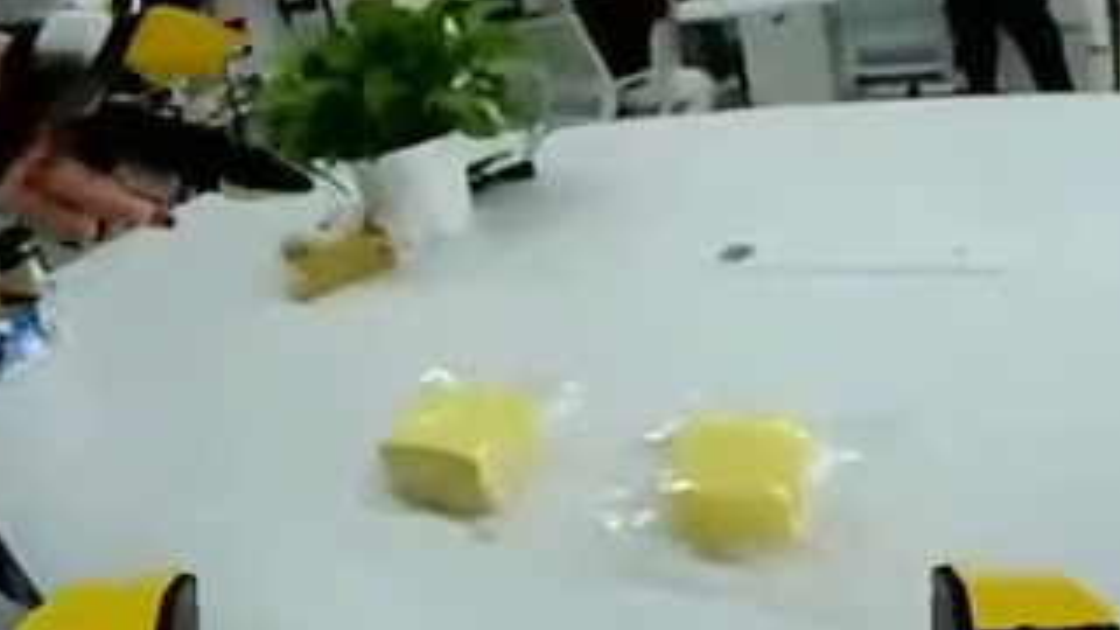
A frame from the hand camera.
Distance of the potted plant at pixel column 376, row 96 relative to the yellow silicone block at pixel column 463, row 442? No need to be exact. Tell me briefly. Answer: Around 20 inches, point to point.
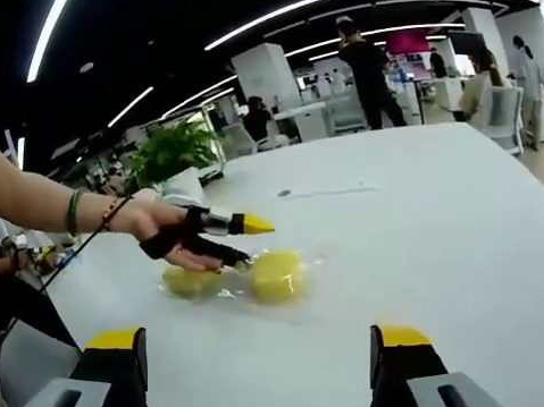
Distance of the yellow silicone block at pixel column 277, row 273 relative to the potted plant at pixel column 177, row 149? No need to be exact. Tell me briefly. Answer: Around 27 inches, point to point.
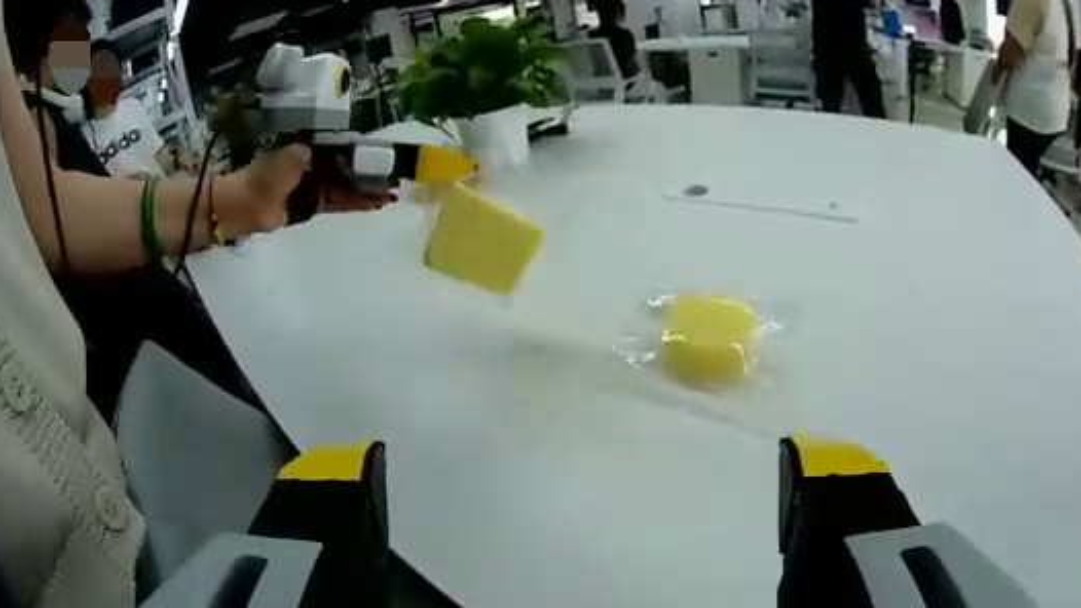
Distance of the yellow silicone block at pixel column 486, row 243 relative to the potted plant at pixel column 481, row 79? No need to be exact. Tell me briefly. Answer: Around 20 inches, point to point.
